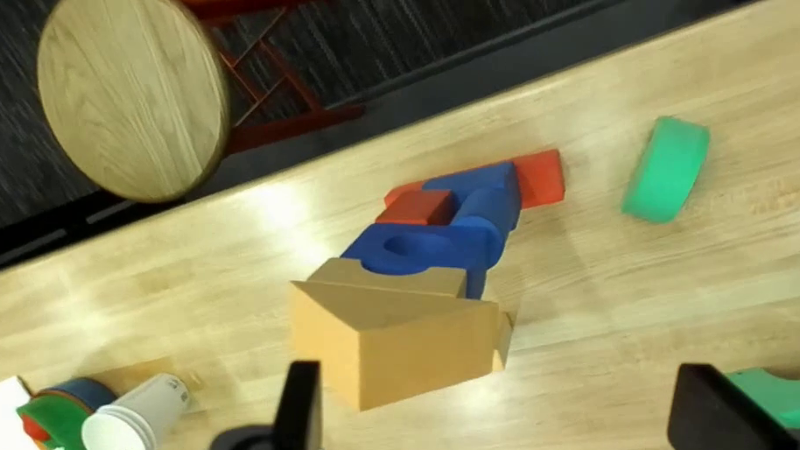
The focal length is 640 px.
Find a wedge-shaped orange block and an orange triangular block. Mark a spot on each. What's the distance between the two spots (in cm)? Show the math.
Wedge-shaped orange block: at (420, 207), depth ≈ 43.1 cm
Orange triangular block: at (401, 344), depth ≈ 27.0 cm
Gap in the image plane ≈ 8.7 cm
Depth gap = 43.1 - 27.0 = 16.1 cm
Total distance = √(gap in the image plane² + depth gap²) = √(8.7² + 16.1²) = 18.3 cm
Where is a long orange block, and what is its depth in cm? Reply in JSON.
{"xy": [537, 165], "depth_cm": 51.9}
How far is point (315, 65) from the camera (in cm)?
152.8
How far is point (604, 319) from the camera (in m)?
0.596
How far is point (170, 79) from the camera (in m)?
0.954
